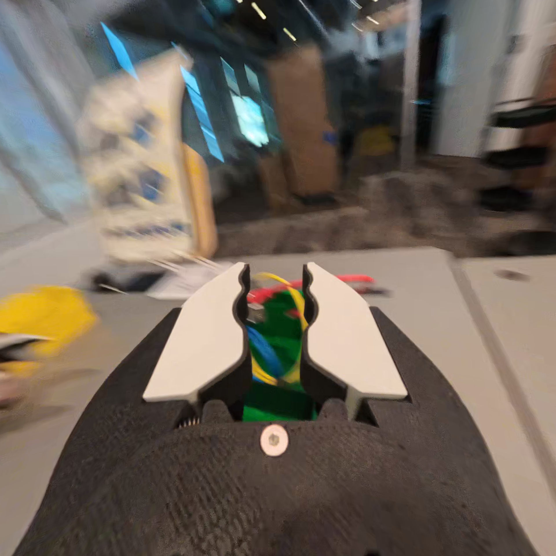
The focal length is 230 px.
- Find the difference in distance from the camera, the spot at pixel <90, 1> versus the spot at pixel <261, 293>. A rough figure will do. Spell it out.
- two hundred centimetres
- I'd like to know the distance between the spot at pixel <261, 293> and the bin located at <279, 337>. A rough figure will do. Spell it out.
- eighteen centimetres
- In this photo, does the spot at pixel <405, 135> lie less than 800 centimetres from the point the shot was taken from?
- yes
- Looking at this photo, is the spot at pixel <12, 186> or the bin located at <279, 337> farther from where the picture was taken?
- the spot at pixel <12, 186>
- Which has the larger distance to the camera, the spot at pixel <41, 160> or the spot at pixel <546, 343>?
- the spot at pixel <41, 160>
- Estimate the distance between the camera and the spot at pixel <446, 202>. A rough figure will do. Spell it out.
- two hundred thirty-three centimetres
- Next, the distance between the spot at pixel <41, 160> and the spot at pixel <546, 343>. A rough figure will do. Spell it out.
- four hundred one centimetres
